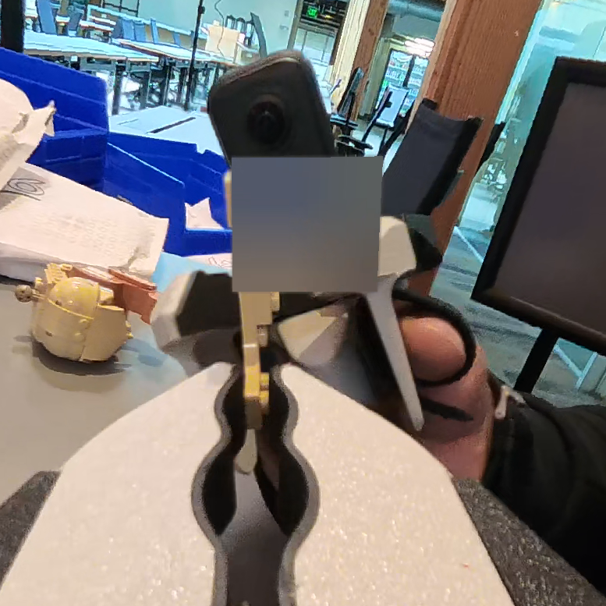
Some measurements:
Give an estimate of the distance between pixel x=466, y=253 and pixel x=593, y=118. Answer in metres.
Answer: 3.477 metres
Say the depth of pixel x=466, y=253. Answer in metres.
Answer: 4.248 metres
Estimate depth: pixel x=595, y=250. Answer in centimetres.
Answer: 83.0 centimetres
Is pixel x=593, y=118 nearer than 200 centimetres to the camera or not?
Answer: Yep
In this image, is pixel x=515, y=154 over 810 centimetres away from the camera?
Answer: Nope
